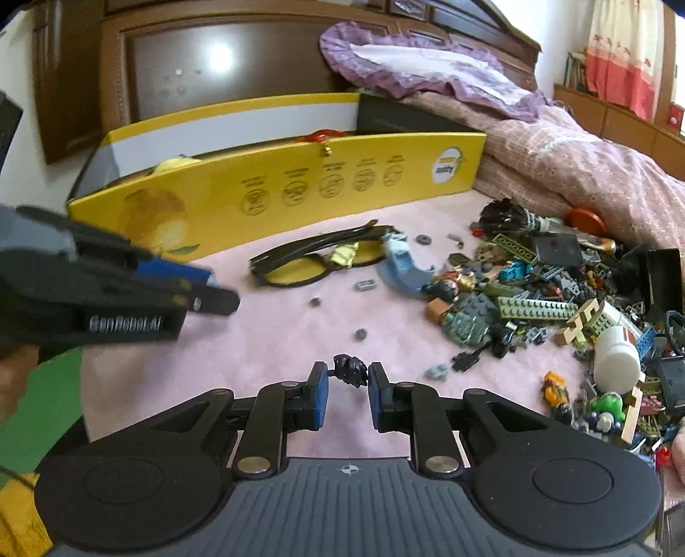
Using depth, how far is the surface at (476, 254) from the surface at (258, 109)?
about 0.454m

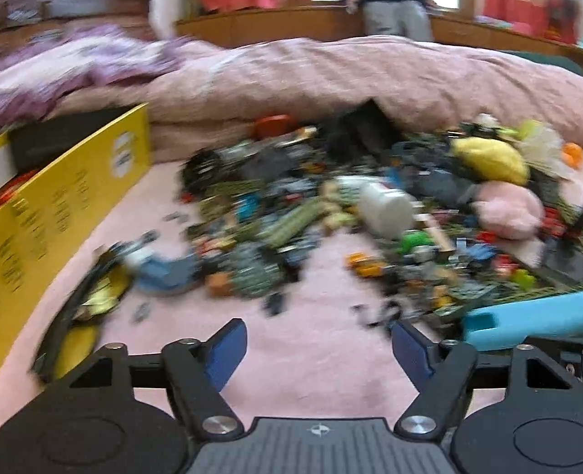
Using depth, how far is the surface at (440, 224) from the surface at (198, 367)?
about 0.267m

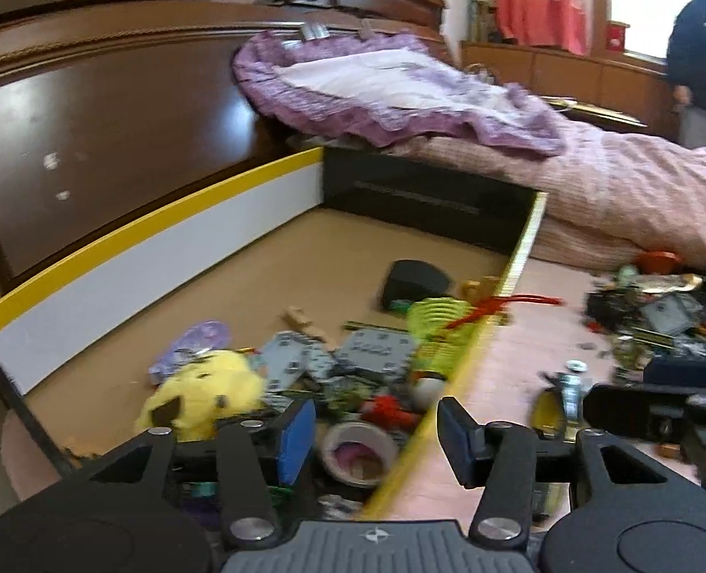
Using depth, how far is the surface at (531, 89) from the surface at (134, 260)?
about 2.254m

